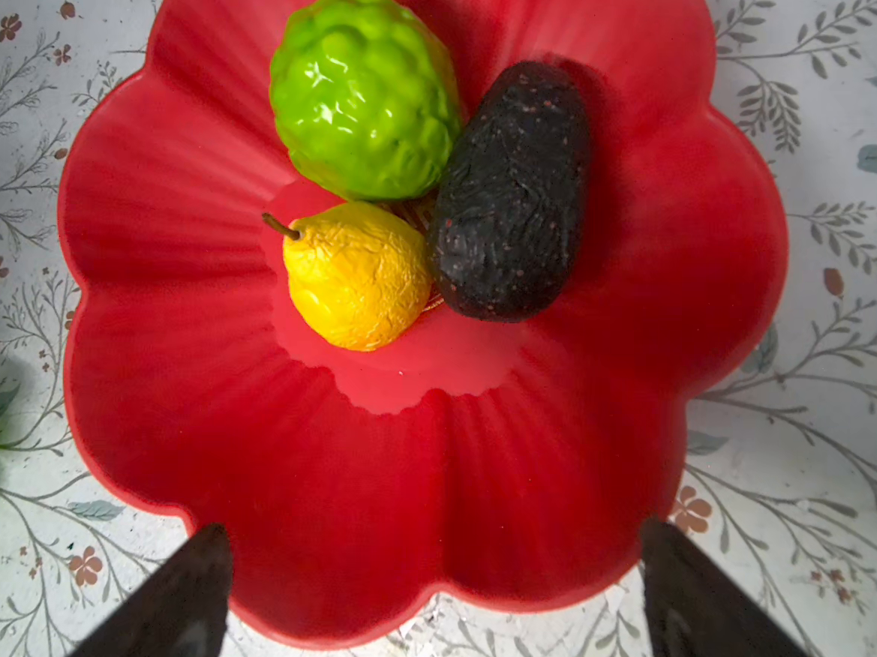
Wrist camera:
fingertips to the red flower-shaped fruit bowl @ x=468, y=461 along approach axis ... 7 centimetres.
side offset from the jaws to the lime-green scaly ball @ x=363, y=77 ... Left: 2 centimetres.
tool tip to the lime-green scaly ball @ x=363, y=77 along axis ... 11 centimetres.
the small yellow fruit @ x=353, y=252 lateral offset from jaws ... Left: 3 centimetres.
Own-frame vertical gripper shift toward the lime-green scaly ball @ x=363, y=77 ... Up.
lens-to-small yellow fruit @ x=353, y=252 distance ... 17 centimetres.
the red flower-shaped fruit bowl @ x=468, y=461 side relative to gripper (left/right) ... Right.
